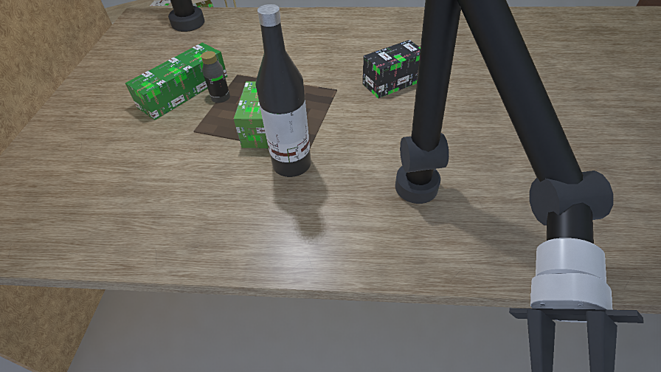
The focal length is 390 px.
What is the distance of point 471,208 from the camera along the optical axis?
26.90 inches

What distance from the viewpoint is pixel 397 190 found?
0.703m

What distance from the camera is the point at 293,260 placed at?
24.67 inches

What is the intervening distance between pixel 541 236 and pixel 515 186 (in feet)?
0.356

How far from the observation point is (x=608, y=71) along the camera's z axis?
3.059ft

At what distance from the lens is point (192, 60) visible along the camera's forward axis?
2.939 ft

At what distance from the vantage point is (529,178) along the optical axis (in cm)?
72.4

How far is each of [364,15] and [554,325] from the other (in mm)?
990

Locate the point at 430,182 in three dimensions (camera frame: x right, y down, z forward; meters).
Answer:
(0.173, -0.006, 0.679)

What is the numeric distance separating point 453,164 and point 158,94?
0.631 meters

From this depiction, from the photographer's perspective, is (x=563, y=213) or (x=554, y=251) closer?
(x=554, y=251)

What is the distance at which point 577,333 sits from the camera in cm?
115.5

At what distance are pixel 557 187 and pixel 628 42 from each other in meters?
0.856

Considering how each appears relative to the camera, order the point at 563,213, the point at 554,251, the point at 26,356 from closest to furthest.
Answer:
the point at 554,251
the point at 563,213
the point at 26,356

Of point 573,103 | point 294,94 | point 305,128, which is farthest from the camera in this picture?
point 573,103

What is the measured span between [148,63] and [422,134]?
2.554 ft

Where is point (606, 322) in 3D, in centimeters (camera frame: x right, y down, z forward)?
(25.2, 12.4, 35.9)

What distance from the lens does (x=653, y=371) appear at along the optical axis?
108.1cm

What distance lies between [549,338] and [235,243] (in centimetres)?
46.0

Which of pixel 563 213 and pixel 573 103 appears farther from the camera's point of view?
pixel 573 103

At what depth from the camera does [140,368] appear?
44.42 inches

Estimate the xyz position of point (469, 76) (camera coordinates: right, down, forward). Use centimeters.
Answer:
(33.2, -26.2, 93.8)

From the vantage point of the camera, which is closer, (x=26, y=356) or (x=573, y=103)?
(x=573, y=103)
